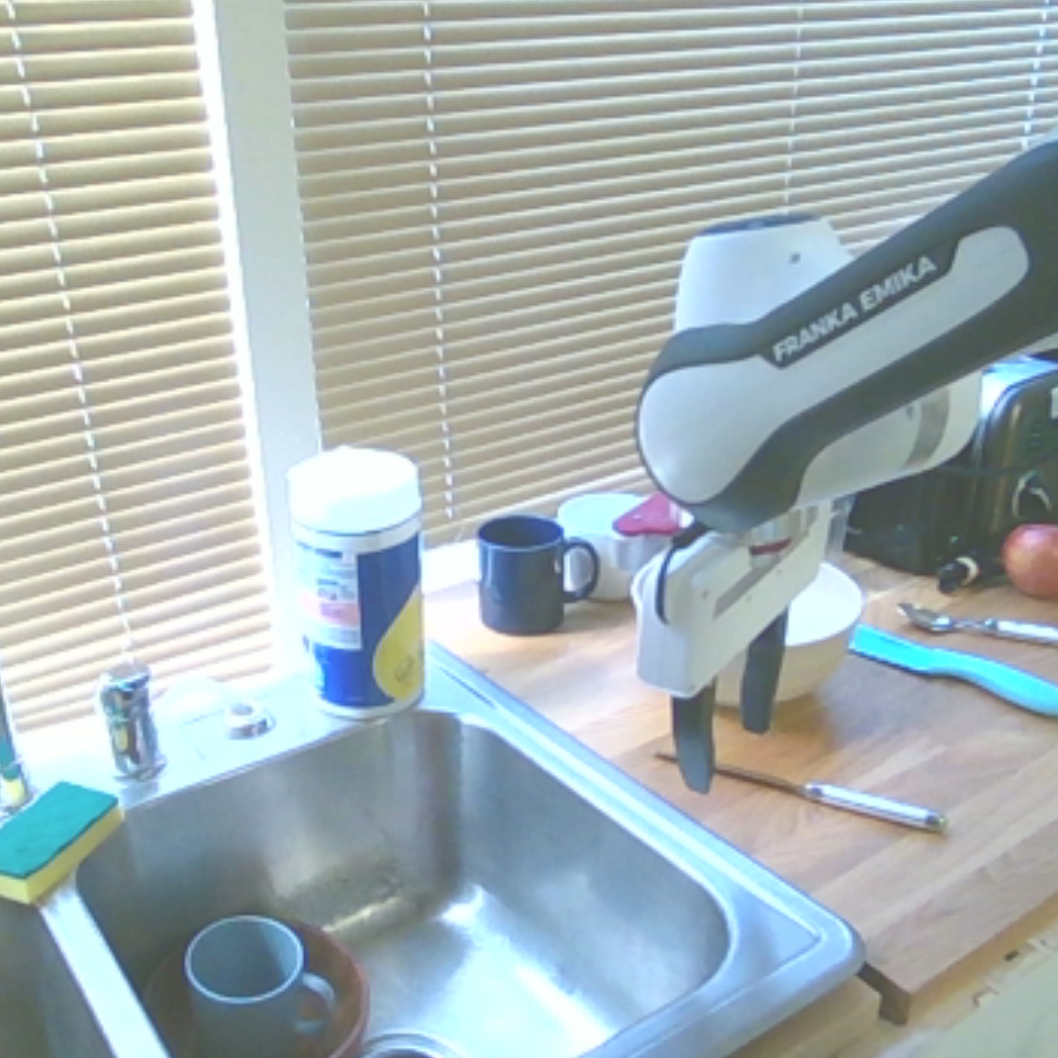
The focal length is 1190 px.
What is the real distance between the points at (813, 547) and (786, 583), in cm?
4.2
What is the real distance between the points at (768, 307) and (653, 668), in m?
0.207
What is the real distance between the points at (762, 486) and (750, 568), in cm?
19.3
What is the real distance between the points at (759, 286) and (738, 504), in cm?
14.6
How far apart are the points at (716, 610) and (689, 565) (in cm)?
4.0
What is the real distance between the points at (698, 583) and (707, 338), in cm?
16.4
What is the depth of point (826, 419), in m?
0.497
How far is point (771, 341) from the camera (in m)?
0.509
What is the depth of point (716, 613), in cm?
68.7
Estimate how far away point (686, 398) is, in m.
0.547
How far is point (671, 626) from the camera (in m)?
0.662
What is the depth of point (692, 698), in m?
0.716
